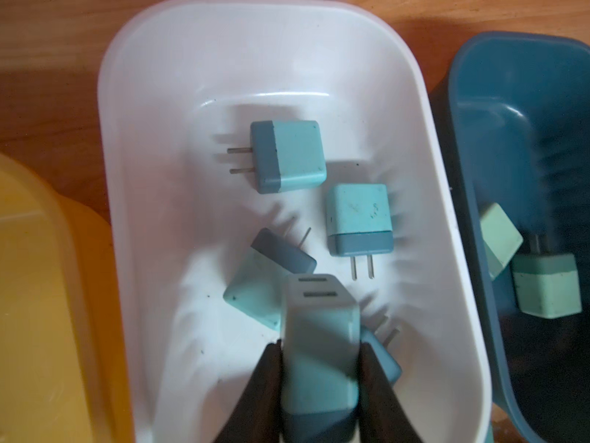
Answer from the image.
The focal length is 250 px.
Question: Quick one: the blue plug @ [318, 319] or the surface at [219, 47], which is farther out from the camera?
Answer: The surface at [219, 47].

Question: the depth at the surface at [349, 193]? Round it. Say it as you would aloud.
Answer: Six inches.

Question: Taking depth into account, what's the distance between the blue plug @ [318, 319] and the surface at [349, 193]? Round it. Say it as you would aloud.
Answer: Four inches.

